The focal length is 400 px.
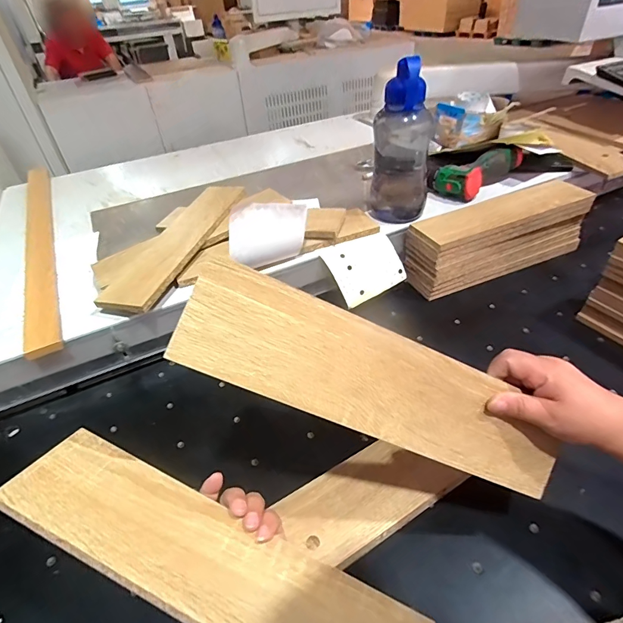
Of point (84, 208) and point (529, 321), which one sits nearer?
point (529, 321)

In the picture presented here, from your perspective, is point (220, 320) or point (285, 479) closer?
point (220, 320)

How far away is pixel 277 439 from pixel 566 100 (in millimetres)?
1401

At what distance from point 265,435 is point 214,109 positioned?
6.688 ft

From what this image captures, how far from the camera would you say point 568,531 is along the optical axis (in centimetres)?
43.7

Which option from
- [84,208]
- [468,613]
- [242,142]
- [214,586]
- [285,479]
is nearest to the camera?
[214,586]

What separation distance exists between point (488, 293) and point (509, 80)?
847 millimetres

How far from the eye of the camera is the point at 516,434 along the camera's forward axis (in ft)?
1.236

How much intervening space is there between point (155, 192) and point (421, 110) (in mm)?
616

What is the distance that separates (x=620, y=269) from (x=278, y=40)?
2.470 metres

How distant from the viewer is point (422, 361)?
1.156 feet

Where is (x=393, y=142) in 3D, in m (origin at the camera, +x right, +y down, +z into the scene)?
(0.145, -0.296, 0.694)

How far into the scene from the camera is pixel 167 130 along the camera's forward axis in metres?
2.037

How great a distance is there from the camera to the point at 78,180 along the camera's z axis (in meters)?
1.005

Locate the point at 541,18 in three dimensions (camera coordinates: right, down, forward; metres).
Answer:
(0.621, -0.792, 1.070)

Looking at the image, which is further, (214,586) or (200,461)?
(200,461)

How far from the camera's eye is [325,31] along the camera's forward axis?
8.002ft

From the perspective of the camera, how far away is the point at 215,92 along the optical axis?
206.5 cm

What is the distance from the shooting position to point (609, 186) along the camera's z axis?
0.917 m

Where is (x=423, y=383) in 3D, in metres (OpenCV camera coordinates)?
(0.100, 0.064, 0.352)

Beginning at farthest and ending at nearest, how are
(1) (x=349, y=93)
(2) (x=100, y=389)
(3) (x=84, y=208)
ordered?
1. (1) (x=349, y=93)
2. (3) (x=84, y=208)
3. (2) (x=100, y=389)

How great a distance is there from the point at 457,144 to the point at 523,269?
40.4cm

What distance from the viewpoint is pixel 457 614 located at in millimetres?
381
